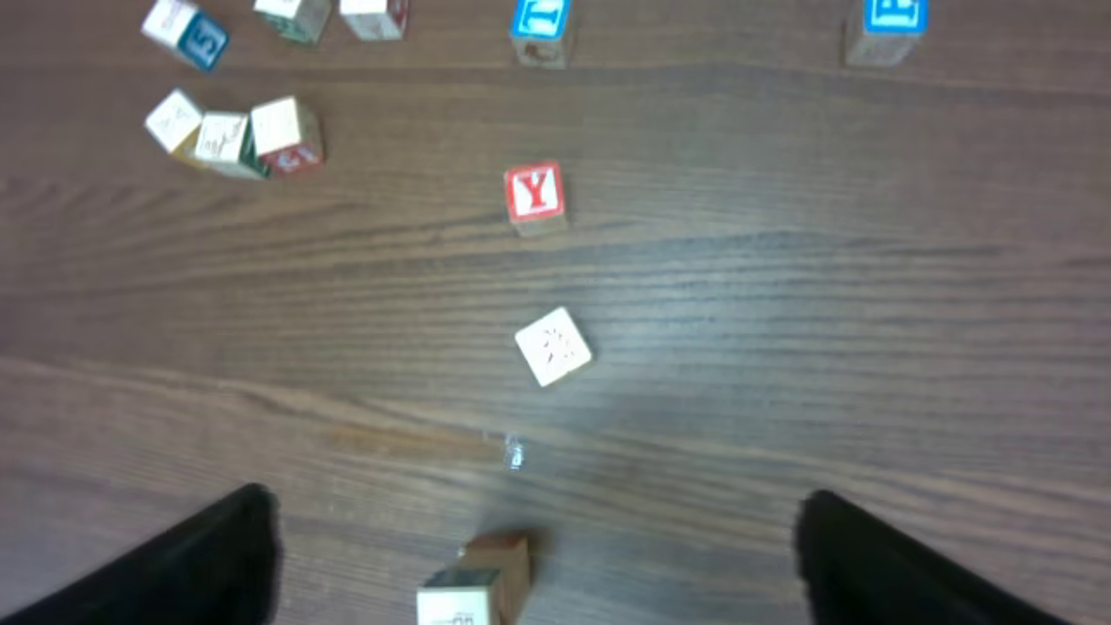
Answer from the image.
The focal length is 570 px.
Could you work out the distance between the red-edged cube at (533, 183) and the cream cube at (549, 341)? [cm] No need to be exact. Around 9 cm, point to point.
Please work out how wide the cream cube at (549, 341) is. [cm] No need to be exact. My estimate is 3 cm.
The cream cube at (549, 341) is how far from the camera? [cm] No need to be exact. The depth is 29 cm.
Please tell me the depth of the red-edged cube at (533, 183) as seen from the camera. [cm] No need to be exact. That's 30 cm.
